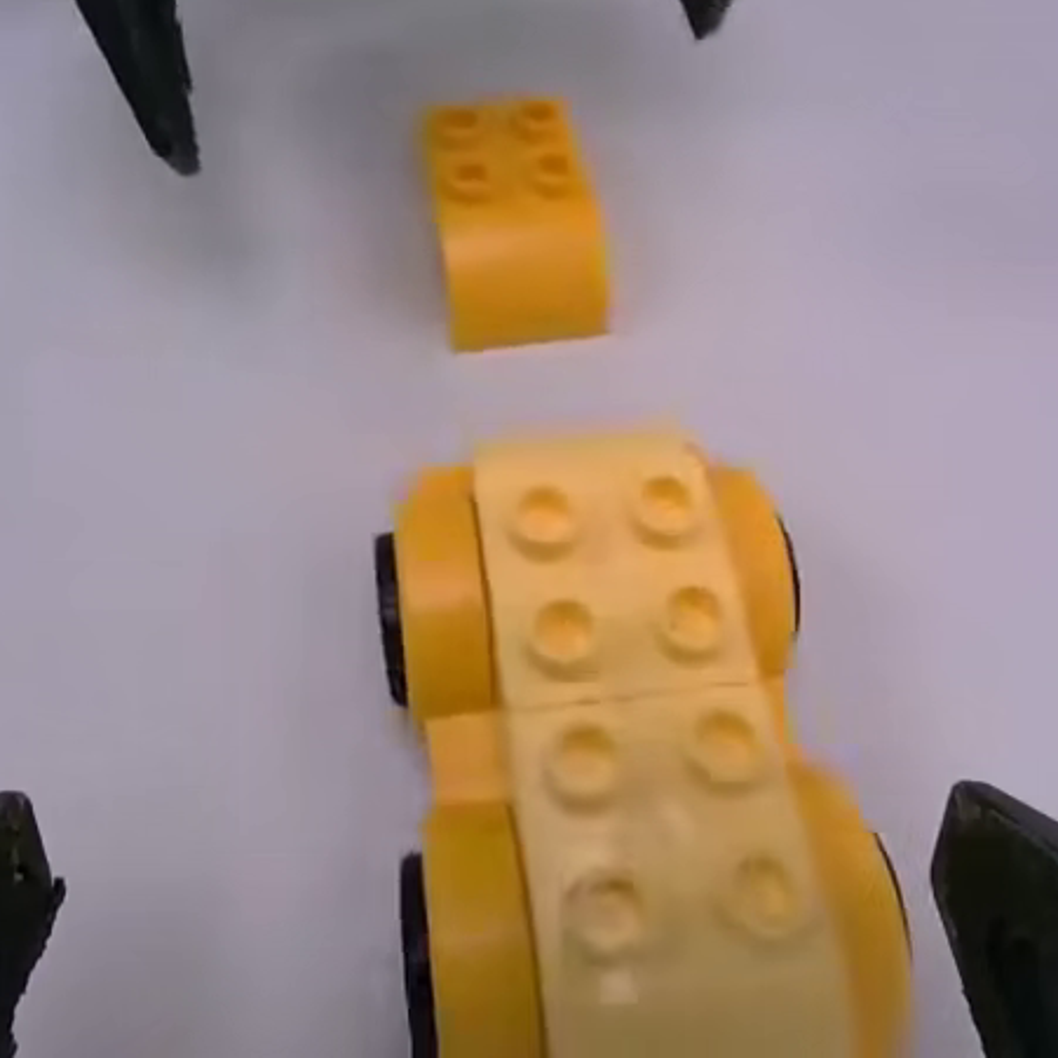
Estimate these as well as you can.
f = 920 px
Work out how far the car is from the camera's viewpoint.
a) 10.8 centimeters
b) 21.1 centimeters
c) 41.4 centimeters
a

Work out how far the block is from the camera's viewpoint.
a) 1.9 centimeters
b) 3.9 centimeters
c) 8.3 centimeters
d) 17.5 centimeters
d

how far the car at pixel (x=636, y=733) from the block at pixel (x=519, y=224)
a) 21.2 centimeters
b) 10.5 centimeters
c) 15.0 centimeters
b

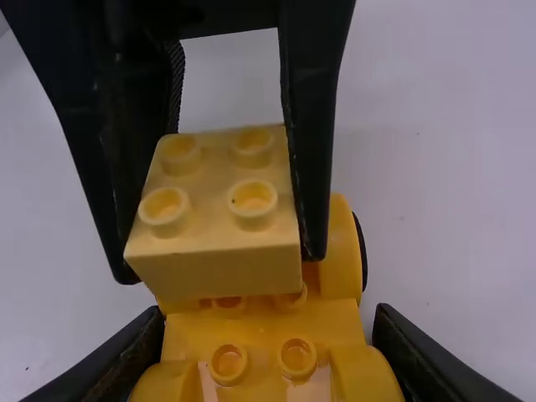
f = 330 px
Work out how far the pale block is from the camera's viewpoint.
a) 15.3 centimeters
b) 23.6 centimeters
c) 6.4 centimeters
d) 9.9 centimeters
c

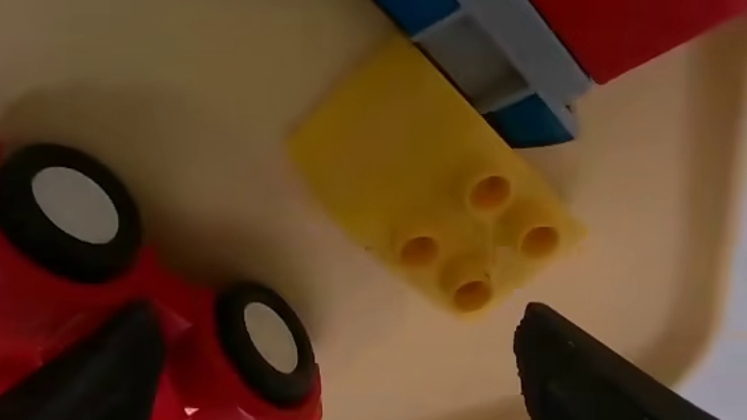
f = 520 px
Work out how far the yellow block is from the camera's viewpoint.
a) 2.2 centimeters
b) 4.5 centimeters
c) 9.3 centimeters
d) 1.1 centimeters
c

